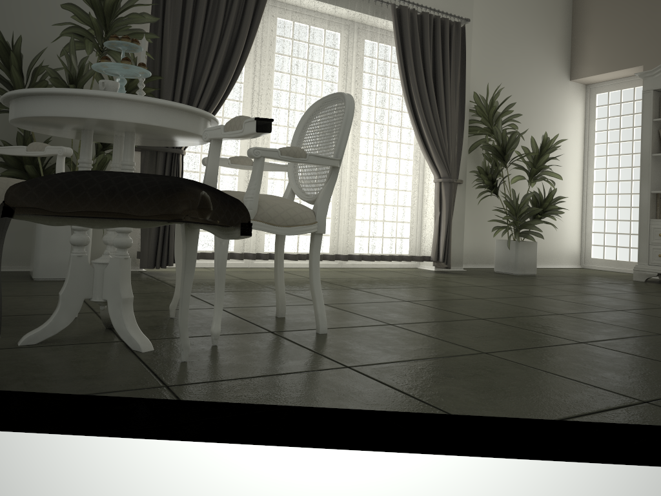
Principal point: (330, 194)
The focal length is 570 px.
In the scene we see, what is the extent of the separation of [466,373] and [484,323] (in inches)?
41.1

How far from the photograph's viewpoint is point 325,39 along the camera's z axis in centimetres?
530

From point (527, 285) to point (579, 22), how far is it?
14.3 ft

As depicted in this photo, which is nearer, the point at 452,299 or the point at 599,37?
the point at 452,299

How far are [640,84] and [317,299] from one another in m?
6.48

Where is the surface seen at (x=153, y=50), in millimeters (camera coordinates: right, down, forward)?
(-1349, -1095, 4354)

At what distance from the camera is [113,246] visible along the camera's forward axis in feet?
7.00

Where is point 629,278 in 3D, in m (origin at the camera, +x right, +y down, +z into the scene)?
(3.28, 0.93, 6.25)

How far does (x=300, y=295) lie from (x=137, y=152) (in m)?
1.89

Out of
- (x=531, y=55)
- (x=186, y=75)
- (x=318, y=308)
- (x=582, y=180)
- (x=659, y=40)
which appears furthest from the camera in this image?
(x=582, y=180)

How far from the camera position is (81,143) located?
2021 millimetres

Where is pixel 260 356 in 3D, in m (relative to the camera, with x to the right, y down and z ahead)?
(-0.24, 0.55, 1.93)

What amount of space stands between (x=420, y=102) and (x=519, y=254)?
1.93 m

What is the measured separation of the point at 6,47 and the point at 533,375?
356 cm

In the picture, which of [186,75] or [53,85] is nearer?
[53,85]

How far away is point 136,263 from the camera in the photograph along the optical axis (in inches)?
175

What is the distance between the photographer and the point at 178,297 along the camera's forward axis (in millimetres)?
2530

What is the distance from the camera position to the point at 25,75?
406 centimetres

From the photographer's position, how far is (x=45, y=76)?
12.3 ft

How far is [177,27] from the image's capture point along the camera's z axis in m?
4.38

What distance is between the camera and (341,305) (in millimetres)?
3189

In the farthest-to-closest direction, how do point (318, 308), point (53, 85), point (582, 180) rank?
point (582, 180), point (53, 85), point (318, 308)

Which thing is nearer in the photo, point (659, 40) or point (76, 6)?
point (76, 6)
